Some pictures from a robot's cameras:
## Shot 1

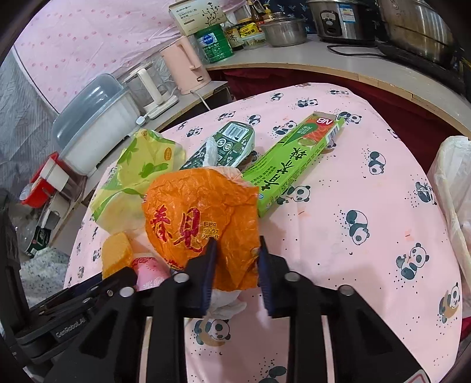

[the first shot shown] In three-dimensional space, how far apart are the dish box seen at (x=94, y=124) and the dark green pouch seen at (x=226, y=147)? Around 627 mm
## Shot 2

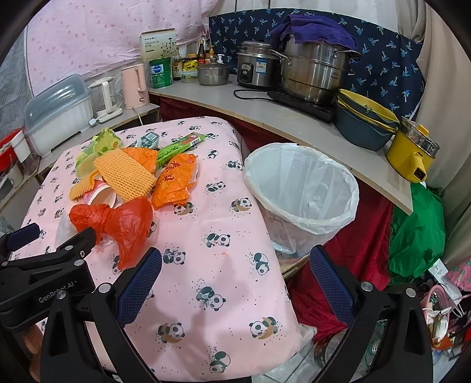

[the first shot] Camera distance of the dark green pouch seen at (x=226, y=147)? Around 194 mm
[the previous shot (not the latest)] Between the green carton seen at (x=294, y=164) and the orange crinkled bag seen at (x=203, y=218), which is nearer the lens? The orange crinkled bag
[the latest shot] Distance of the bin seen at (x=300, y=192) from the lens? Around 511 mm
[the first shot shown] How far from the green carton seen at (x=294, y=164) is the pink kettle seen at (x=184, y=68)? Around 672 mm
